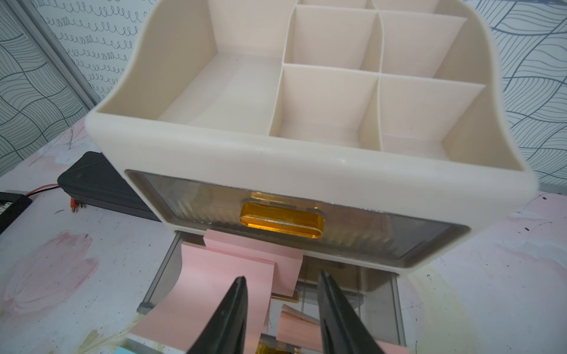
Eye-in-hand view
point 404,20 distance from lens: 130 mm
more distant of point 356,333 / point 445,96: point 445,96
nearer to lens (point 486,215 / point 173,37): point 486,215
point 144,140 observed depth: 95 mm
